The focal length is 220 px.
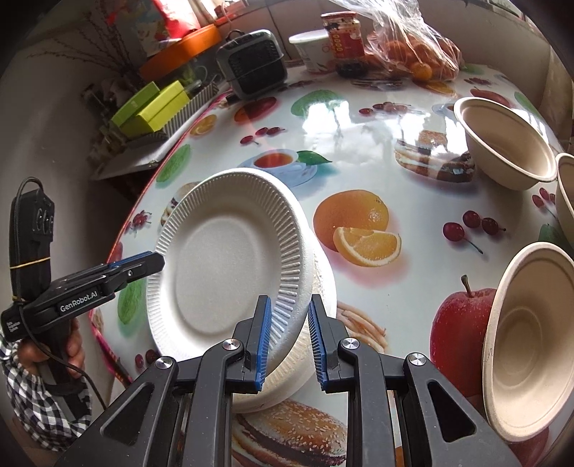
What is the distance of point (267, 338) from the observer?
96 mm

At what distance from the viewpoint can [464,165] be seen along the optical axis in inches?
6.45

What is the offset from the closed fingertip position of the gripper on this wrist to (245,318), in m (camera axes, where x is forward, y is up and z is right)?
(0.010, -0.012, -0.028)

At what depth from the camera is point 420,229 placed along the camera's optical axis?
0.157 metres

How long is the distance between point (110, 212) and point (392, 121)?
1.240 meters

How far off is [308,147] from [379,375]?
0.794 feet

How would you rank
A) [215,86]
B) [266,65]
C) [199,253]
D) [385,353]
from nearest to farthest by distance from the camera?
[385,353] → [199,253] → [266,65] → [215,86]

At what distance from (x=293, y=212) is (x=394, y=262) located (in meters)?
0.086

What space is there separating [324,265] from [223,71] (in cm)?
39.7

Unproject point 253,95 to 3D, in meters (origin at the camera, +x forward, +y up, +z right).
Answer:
(0.363, 0.295, -0.066)

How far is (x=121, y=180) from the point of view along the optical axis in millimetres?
823

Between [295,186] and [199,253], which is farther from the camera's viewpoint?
[295,186]

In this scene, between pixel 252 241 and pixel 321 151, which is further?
pixel 321 151

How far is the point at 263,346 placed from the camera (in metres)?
0.083

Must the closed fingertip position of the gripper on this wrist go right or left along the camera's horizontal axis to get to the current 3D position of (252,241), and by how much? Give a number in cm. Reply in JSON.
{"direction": "left", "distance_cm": 2.6}

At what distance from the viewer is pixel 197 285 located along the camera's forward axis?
0.171 meters

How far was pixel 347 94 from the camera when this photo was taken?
27.9cm

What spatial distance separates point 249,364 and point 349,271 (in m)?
0.112

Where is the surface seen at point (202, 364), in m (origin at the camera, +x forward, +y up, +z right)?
(0.067, -0.042, -0.030)

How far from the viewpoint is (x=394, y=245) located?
159 mm

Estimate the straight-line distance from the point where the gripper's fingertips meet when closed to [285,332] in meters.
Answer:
0.019

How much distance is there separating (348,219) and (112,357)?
1.129 ft

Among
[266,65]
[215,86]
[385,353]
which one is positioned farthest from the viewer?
[215,86]

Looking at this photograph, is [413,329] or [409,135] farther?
[409,135]

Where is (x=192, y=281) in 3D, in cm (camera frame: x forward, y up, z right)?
(17.6, -3.0, -8.0)

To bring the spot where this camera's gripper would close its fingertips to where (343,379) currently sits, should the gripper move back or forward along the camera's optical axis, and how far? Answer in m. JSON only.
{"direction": "back", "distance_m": 0.063}

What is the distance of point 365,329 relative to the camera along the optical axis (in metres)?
0.140
